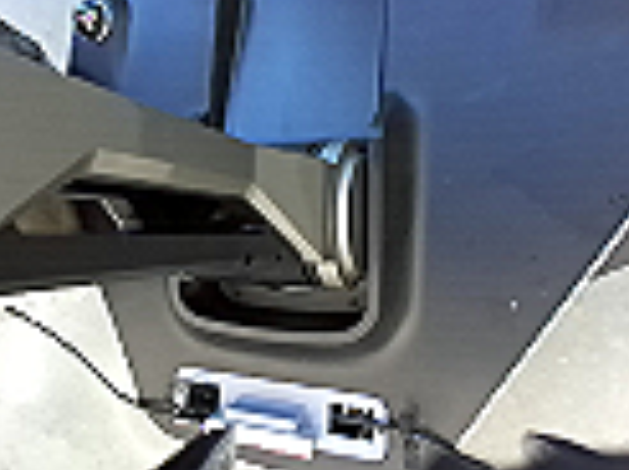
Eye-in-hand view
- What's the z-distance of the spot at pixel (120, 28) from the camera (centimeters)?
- 55 centimeters
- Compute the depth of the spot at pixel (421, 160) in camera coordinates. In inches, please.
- 15 inches
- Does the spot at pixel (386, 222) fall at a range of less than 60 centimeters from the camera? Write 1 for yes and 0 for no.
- 1
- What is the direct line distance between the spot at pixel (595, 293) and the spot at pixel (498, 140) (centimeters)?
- 36 centimeters
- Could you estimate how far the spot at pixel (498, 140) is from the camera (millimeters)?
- 372 millimeters
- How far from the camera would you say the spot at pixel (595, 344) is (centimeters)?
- 61 centimeters
